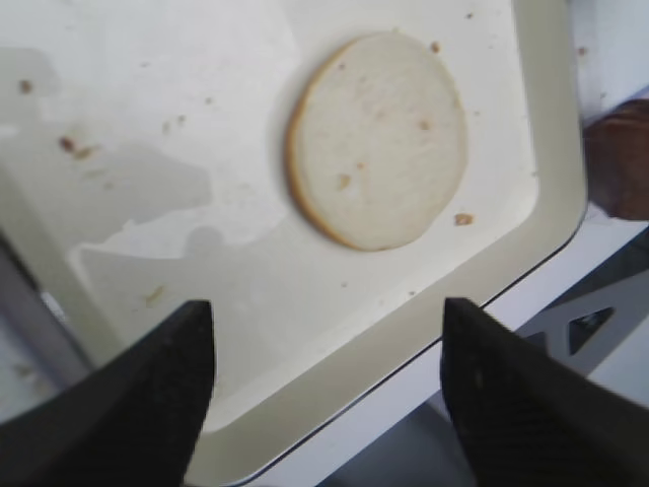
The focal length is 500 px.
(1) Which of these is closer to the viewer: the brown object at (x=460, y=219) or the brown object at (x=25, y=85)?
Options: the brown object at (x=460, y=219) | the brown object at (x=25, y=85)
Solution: the brown object at (x=25, y=85)
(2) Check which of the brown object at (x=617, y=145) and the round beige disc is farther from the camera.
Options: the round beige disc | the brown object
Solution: the brown object
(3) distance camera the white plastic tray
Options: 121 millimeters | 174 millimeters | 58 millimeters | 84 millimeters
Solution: 174 millimeters
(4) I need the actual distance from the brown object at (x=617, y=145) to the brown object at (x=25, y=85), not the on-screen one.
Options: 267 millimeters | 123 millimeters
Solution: 267 millimeters
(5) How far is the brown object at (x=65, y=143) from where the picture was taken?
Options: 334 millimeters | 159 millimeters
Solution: 159 millimeters
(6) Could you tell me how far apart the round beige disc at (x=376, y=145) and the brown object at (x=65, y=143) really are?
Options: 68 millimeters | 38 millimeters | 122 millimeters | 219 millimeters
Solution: 122 millimeters
